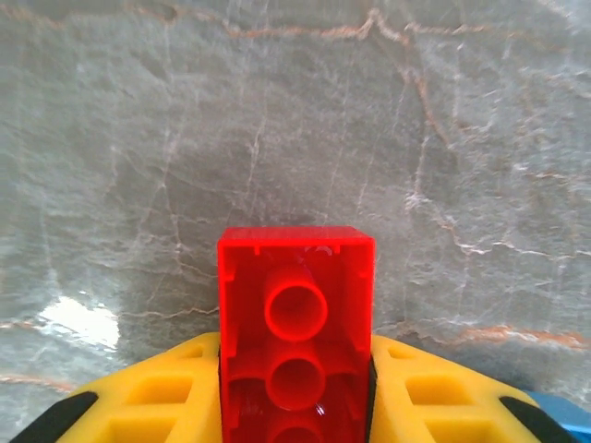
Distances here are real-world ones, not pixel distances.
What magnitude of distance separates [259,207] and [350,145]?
32mm

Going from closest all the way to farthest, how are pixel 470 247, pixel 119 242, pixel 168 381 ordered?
pixel 168 381, pixel 119 242, pixel 470 247

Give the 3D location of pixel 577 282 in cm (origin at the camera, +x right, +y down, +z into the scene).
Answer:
(10.3, 2.2, 12.9)

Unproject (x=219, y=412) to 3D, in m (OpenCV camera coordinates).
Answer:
(-0.015, 0.039, 0.075)

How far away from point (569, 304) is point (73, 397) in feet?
0.50

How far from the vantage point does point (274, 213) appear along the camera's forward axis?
0.10 m

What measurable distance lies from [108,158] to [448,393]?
0.10 m

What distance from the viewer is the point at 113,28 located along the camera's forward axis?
90 mm

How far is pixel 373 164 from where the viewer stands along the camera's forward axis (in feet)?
0.35

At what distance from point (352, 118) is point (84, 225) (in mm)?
78

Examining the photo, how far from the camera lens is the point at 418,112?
10.9cm

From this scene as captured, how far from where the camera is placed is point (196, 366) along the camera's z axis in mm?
73

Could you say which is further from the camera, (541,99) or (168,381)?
(541,99)

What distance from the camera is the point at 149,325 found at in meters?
0.10

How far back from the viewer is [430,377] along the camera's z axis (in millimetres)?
71

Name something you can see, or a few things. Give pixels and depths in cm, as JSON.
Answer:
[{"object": "bright red plastic brick", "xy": [295, 323], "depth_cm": 8.0}]

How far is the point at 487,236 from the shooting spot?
0.12 metres
